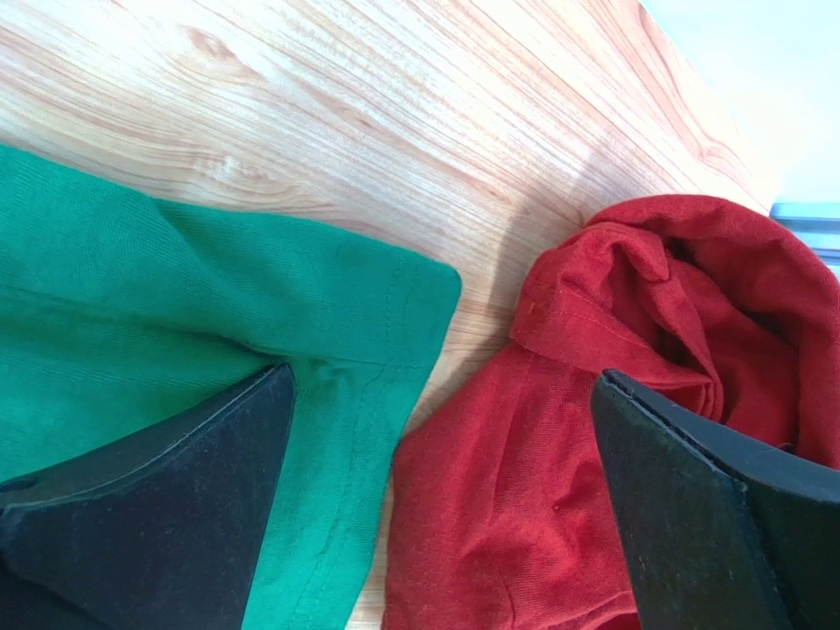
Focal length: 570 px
The green cloth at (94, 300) — left of the gripper or not?
Answer: Yes.
